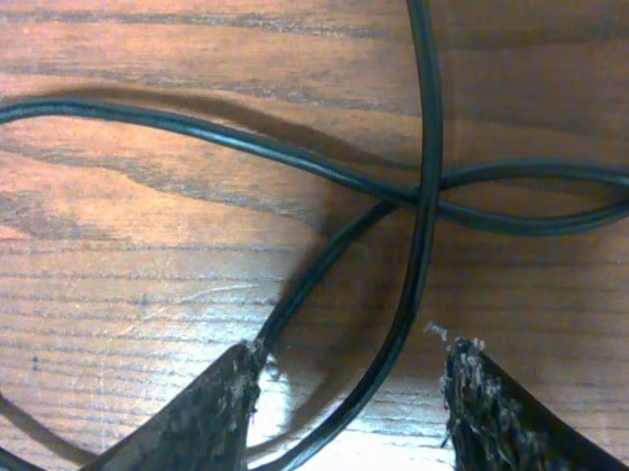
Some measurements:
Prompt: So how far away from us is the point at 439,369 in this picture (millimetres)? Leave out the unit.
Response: 107

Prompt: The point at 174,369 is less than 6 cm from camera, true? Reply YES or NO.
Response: NO.

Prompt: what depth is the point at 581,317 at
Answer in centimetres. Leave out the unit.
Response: 10.1

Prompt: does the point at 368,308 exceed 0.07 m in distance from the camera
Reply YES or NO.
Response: YES.

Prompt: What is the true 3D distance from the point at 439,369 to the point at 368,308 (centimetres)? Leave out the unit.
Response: 2.4

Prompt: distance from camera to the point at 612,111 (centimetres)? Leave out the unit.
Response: 9.9

